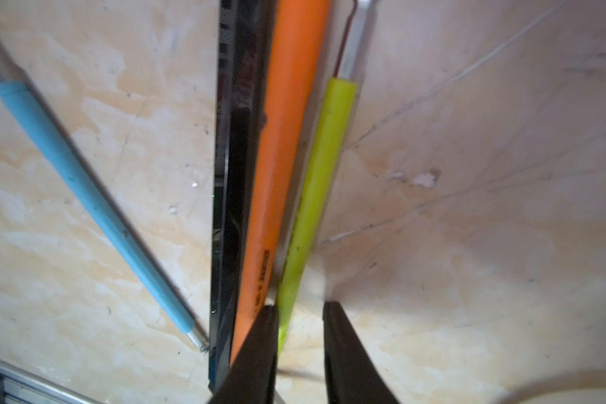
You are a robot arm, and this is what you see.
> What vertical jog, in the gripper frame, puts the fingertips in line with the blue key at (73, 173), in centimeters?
up by 5.4
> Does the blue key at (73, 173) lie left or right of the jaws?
left
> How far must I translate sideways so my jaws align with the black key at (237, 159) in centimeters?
left by 1.7
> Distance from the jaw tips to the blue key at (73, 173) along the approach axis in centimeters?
1.4
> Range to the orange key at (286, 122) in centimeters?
6.1
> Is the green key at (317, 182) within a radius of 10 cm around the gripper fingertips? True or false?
True.
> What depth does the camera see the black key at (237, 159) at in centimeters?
7.0
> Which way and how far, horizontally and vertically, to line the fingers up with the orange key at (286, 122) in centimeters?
left by 0.3; up by 7.4
